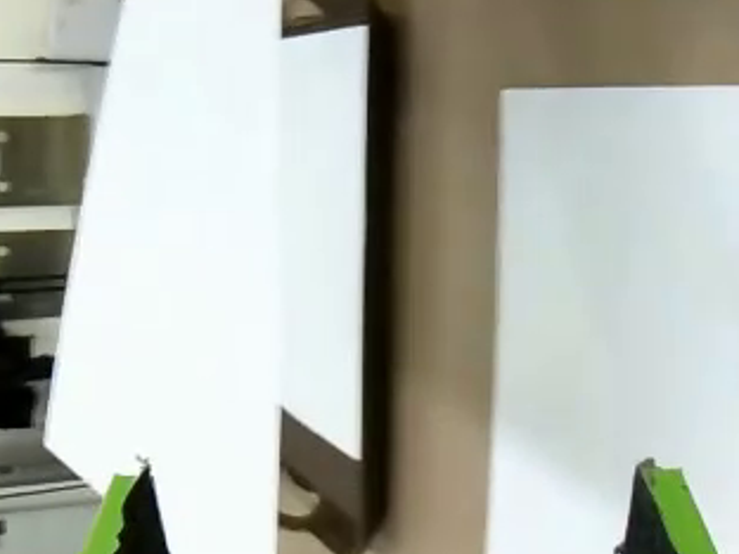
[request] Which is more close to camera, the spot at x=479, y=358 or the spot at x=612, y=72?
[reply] The spot at x=612, y=72.
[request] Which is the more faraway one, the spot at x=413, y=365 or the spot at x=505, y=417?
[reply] The spot at x=413, y=365.
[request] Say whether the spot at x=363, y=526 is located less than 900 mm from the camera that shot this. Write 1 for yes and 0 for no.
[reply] 1
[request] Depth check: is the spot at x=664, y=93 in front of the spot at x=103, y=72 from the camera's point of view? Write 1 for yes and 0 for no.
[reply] 1
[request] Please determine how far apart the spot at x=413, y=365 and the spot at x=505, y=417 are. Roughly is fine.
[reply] Around 92 mm.
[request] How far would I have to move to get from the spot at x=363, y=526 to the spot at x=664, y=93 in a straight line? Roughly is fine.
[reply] Around 346 mm.
